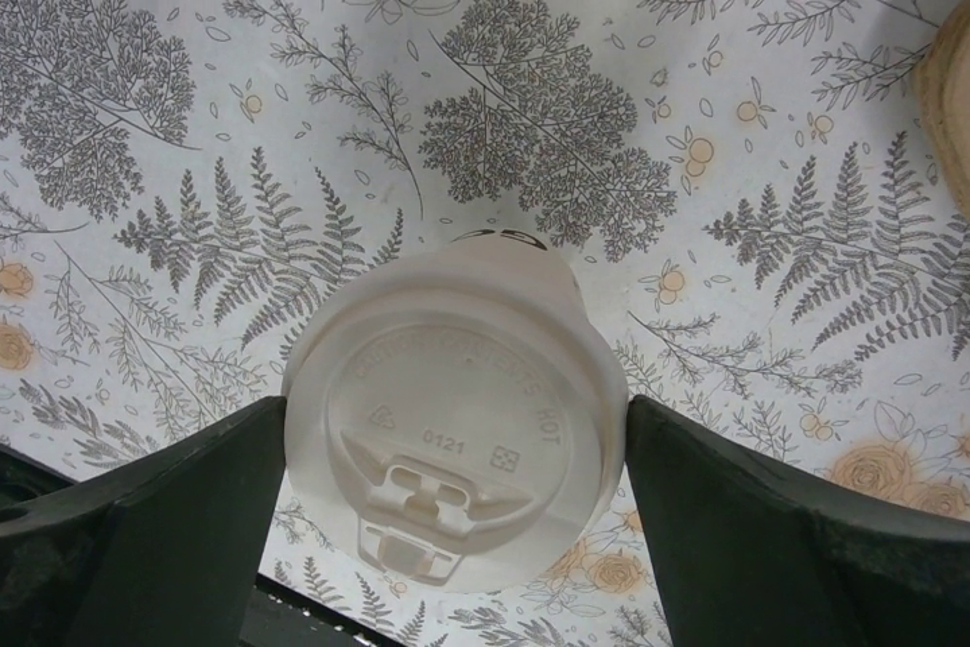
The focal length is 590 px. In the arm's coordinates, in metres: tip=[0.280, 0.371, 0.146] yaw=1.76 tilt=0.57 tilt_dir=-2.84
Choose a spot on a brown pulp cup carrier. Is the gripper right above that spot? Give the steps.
Brown pulp cup carrier: pixel (969, 74)
Spot straight below the gripper: (453, 401)
Error right in the image ≈ 0.166 m
Error up in the image ≈ 0.085 m
Image right, in the arm's axes = (cos(yaw), sin(yaw)) = (cos(1.76), sin(1.76)) = (-0.188, 0.982)
Image up, in the arm's axes = (-sin(yaw), cos(yaw)) = (-0.982, -0.188)
Move = error right × image right + error up × image up = 0.166 × (-0.188, 0.982) + 0.085 × (-0.982, -0.188) = (-0.115, 0.147) m
New position = tip + move = (0.280, 0.371) + (-0.115, 0.147) = (0.165, 0.518) m
Length of the move = √((-0.115)² + 0.147²) = 0.187 m
Lined up (within 0.02 m)? 0.187 ≥ 0.02, so no
